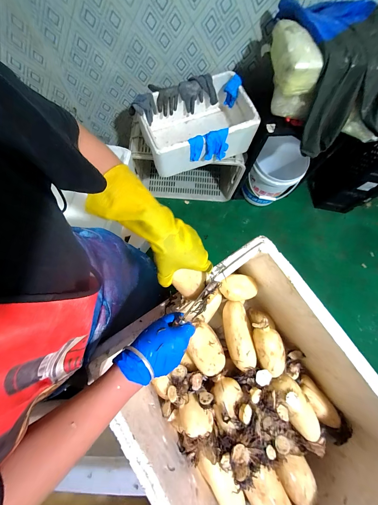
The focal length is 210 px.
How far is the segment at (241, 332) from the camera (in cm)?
54.1
